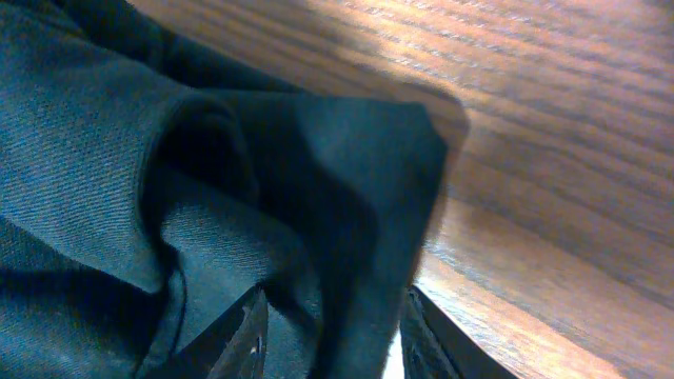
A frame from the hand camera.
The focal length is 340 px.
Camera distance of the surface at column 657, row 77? 102 mm
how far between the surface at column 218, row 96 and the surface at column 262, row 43 31 mm
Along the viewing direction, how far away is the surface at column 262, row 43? 147 mm
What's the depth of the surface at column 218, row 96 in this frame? 139 mm
